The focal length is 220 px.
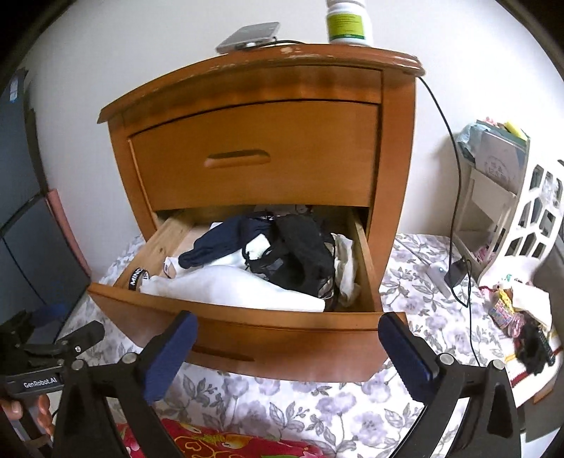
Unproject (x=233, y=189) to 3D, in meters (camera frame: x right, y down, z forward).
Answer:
(-0.078, -0.088, 0.310)

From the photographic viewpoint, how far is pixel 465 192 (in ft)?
1.87

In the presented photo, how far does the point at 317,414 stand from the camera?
0.978ft

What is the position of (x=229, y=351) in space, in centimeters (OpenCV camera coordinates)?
(-6.1, 11.2, 21.0)

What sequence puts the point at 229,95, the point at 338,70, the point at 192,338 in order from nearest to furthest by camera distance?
the point at 192,338 < the point at 338,70 < the point at 229,95

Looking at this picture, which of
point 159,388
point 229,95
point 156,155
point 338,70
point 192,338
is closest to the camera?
point 159,388

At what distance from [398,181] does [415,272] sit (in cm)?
39.2

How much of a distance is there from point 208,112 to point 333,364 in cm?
34.7

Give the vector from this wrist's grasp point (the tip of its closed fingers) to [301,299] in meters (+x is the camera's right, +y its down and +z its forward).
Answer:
(0.016, 0.020, 0.103)

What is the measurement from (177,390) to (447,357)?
467 millimetres

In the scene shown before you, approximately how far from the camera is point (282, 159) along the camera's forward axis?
10.77 inches

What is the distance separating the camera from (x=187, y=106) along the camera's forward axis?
0.23 m

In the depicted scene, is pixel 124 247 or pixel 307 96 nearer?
pixel 307 96

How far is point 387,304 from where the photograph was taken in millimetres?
473

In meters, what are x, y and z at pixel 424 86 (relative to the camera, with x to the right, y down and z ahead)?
(0.413, -0.481, 0.404)

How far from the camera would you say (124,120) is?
23.3cm

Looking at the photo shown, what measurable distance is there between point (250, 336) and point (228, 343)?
3.6 cm

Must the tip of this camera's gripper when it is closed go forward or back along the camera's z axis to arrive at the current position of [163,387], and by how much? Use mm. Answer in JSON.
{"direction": "back", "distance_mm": 63}

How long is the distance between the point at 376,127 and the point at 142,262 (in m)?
0.41

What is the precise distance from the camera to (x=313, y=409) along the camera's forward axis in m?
0.31

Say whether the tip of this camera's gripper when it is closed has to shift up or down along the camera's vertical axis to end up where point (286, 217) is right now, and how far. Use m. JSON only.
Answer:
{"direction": "up", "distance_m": 0.076}

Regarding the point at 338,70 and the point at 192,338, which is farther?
the point at 338,70

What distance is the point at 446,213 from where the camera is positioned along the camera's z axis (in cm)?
63.7

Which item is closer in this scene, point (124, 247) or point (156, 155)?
point (156, 155)

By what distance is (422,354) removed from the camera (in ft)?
0.23

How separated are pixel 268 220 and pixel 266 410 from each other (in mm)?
334

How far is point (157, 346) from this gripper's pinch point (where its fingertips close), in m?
0.08
